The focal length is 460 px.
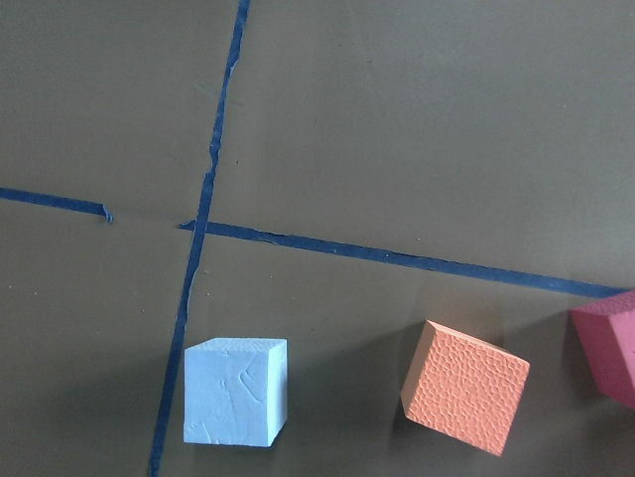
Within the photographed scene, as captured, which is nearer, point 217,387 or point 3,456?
point 217,387

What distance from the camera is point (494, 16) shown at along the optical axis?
0.363 metres

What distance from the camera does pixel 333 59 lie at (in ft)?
1.236

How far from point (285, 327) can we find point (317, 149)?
0.476 ft

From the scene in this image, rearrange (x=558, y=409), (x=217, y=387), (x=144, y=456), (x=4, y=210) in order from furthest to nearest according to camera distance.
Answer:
(x=4, y=210), (x=144, y=456), (x=558, y=409), (x=217, y=387)

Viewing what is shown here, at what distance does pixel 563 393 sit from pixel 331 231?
0.206 meters

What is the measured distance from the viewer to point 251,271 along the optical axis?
0.370 metres

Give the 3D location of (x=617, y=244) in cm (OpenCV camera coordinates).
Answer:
(22.1, 0.6, 33.6)

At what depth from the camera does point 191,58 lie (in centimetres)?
39.3

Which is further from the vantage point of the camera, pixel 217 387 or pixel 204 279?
pixel 204 279

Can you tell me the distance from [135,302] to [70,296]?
0.059m

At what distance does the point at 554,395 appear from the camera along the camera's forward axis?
13.04 inches

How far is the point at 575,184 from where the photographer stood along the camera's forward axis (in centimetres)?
34.4

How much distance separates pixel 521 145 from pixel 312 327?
8.43 inches

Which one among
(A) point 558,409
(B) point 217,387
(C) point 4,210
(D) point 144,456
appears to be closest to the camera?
(B) point 217,387

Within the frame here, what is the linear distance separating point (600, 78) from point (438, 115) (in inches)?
4.91

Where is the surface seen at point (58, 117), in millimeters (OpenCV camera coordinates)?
(-230, -105, 404)

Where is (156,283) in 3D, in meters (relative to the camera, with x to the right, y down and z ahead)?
(-0.134, 0.039, 0.379)

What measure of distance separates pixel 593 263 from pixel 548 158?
0.085 meters

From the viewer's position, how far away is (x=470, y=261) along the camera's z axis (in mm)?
348

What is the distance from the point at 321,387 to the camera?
354mm

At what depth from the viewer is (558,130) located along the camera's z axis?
0.349m

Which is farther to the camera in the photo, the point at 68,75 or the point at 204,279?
the point at 68,75
